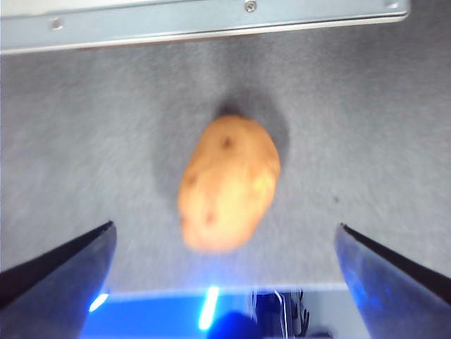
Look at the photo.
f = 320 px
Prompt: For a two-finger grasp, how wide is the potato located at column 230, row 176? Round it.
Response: around 6 cm

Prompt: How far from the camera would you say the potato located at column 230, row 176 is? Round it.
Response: around 19 cm

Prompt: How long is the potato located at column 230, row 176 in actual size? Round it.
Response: around 9 cm

